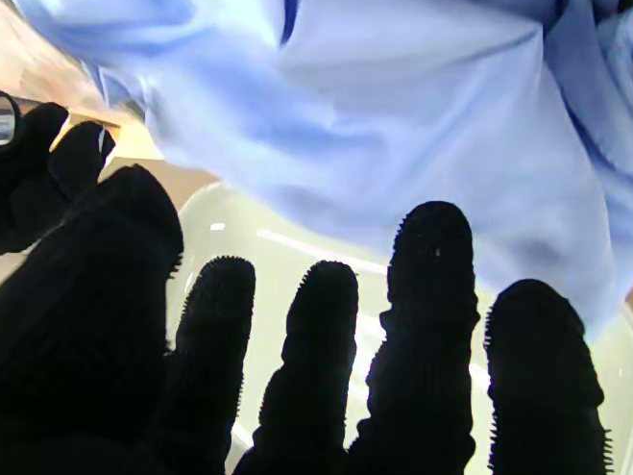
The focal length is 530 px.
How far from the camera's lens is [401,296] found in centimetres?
11.8

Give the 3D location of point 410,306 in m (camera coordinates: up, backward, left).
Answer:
(-0.015, -0.116, -0.019)

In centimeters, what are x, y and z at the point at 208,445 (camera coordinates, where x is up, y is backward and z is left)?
(-4.6, -11.2, 2.4)

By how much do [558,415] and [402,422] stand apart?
0.091 feet

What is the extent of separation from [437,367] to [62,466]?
0.08m

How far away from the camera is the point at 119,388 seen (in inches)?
2.43

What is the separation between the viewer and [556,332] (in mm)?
110

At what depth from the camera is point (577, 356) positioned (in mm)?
109

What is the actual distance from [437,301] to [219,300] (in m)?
0.06

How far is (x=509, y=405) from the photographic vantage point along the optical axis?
10.8 cm

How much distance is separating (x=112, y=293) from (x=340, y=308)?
0.08 m

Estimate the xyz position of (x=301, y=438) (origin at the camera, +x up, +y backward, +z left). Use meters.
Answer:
(-0.044, -0.114, 0.004)

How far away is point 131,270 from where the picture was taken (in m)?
0.07

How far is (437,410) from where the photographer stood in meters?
0.11

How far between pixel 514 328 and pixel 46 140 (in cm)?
18.1

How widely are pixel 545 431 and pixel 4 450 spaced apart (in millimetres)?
93

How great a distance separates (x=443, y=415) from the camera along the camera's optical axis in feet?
0.35

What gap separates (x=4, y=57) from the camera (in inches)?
22.10
